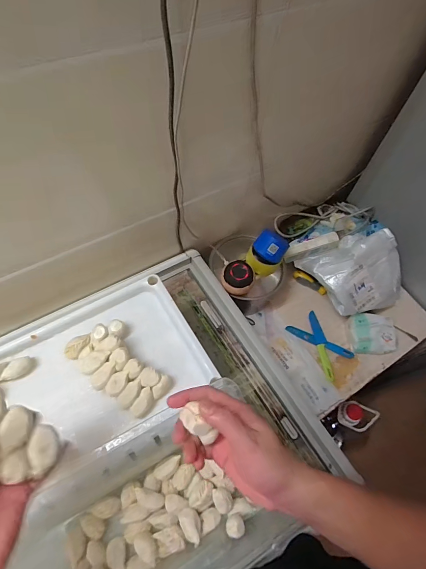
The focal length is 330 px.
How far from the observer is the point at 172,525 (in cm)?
53.1

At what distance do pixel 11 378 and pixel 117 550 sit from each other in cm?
32.7

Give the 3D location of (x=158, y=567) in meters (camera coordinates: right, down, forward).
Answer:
(-0.085, 0.444, 0.517)

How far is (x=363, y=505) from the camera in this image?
1.085 feet

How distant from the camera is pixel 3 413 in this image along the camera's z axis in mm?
343

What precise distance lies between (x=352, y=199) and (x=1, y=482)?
3.652ft

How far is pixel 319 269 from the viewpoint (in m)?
0.82

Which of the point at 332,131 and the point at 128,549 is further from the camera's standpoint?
the point at 332,131

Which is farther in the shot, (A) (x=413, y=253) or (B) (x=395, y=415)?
(B) (x=395, y=415)

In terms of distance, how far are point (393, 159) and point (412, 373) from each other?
124.8cm

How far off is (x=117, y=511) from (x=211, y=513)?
6.30 inches

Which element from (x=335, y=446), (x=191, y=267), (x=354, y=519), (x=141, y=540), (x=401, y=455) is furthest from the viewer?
(x=401, y=455)

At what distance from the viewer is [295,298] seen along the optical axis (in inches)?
36.33

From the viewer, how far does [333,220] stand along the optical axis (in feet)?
3.11

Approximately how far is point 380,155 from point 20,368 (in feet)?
3.35

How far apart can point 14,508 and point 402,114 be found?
106.2cm

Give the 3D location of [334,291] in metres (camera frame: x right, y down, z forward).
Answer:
(0.305, 0.018, 0.824)

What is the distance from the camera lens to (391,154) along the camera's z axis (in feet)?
2.99

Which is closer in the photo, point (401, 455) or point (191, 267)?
point (191, 267)

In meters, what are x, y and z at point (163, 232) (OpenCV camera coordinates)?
(-0.113, -0.118, 0.749)

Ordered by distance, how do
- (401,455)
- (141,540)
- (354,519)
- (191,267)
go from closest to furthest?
(354,519) < (141,540) < (191,267) < (401,455)

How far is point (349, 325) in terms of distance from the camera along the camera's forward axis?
887 millimetres

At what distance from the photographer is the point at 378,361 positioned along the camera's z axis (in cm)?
86.8
